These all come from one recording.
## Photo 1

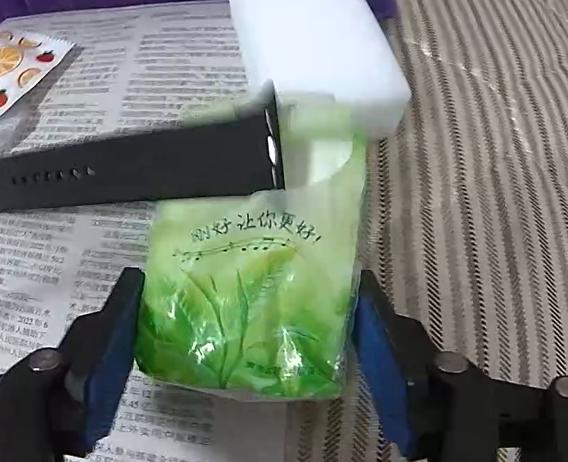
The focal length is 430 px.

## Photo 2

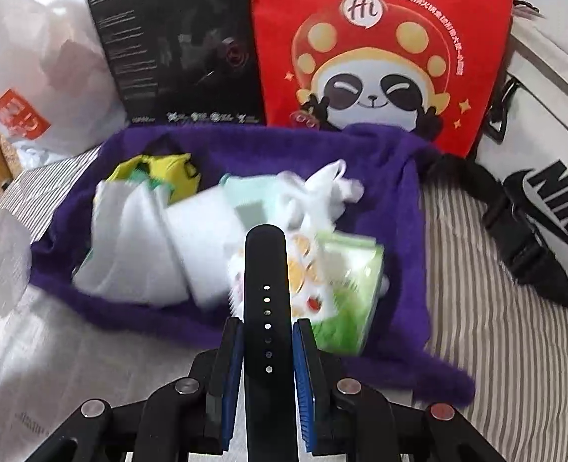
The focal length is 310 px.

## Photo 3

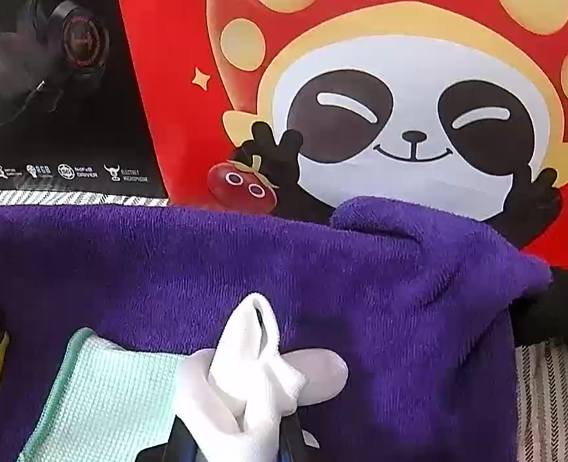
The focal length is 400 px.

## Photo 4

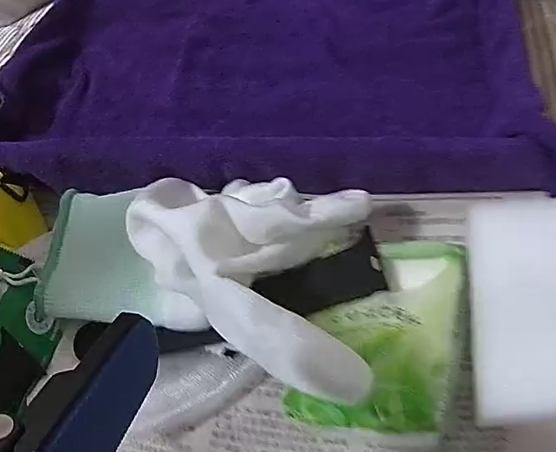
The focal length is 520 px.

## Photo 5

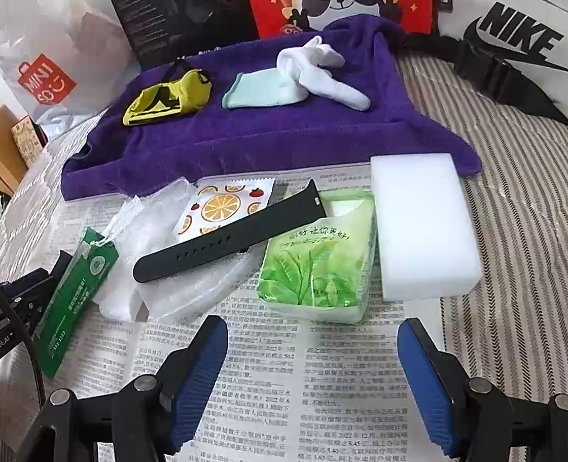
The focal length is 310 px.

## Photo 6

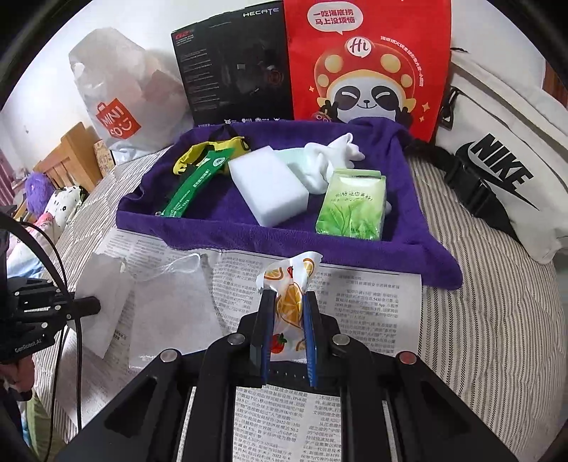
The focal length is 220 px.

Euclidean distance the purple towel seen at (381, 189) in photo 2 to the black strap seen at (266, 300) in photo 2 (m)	0.183
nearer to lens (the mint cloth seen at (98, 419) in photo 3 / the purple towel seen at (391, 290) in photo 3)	mint cloth
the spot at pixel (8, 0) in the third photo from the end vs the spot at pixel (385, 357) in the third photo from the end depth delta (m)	0.256
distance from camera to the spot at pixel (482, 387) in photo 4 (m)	0.155
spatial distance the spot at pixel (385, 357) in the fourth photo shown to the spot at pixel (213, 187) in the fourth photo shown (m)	0.119
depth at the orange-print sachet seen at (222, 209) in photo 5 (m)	0.210
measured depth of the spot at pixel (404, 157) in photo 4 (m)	0.203
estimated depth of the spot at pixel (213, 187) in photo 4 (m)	0.243
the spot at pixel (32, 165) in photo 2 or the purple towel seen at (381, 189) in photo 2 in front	purple towel seen at (381, 189) in photo 2
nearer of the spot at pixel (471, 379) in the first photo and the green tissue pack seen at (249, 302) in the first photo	spot at pixel (471, 379) in the first photo
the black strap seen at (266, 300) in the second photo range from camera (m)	0.126
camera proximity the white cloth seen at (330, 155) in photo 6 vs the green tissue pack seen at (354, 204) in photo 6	green tissue pack
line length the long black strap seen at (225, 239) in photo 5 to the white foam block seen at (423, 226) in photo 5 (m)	0.115
